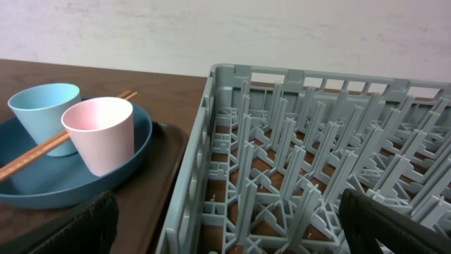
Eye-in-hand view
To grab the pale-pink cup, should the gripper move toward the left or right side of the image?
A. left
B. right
A

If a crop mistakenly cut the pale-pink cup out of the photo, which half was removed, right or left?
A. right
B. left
B

